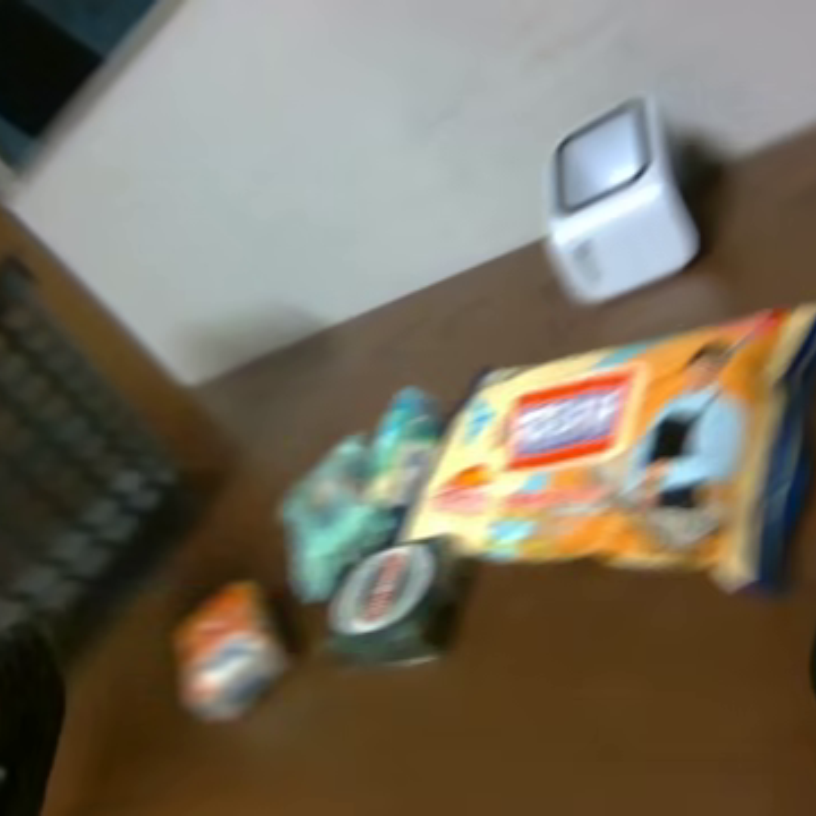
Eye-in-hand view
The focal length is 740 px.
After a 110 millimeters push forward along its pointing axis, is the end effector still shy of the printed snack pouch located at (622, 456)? Yep.
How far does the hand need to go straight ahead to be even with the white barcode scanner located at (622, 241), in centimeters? 41.0
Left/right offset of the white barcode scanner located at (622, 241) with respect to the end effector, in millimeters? right 127
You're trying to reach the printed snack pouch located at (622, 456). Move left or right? right
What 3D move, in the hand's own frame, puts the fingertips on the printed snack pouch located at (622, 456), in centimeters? right 8.4; down 7.9; forward 20.6
